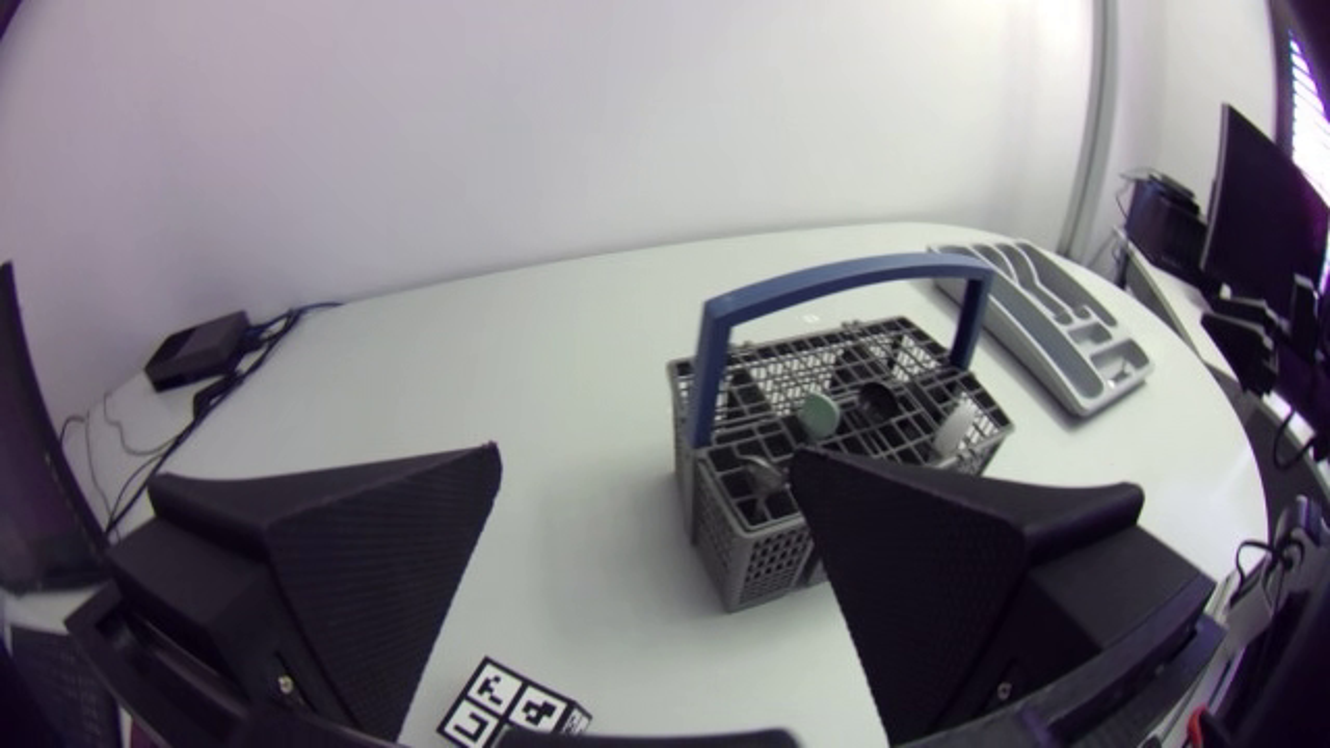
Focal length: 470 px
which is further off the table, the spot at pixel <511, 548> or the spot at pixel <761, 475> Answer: The spot at pixel <761, 475> is higher.
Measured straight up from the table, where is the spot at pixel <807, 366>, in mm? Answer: Its height is 119 millimeters.
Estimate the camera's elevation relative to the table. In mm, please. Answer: The camera is at 328 millimeters.
